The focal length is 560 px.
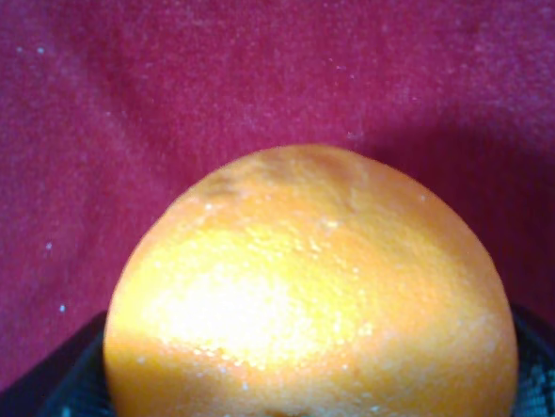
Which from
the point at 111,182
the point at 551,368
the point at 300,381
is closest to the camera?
the point at 300,381

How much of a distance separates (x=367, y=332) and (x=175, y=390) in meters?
0.030

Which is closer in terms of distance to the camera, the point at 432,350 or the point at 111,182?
the point at 432,350

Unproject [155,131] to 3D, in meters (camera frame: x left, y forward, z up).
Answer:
(0.037, 0.174, 0.024)

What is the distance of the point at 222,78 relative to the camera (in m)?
0.165

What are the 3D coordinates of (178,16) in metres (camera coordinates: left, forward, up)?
(0.028, 0.159, 0.054)

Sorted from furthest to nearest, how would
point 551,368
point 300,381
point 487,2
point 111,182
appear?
point 111,182 > point 487,2 > point 551,368 > point 300,381

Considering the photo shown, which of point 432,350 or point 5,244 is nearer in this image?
point 432,350

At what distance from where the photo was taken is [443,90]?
161 millimetres

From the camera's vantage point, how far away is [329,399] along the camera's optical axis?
8.1 centimetres

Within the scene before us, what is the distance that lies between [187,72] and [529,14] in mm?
95

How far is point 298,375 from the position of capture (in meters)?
0.081

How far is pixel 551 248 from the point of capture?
176 millimetres

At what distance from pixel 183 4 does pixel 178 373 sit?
0.358 feet

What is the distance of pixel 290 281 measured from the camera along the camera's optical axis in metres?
0.083

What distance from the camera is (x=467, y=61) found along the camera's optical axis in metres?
0.157

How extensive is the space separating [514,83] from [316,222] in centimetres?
10.0

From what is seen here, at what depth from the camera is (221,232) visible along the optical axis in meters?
0.089

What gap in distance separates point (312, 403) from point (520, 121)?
116mm

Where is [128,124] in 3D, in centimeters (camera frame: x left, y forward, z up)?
(4.5, 17.4, 2.6)

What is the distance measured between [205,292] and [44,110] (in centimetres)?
11.5

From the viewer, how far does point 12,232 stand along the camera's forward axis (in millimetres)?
193

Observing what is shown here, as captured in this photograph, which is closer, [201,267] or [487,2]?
[201,267]
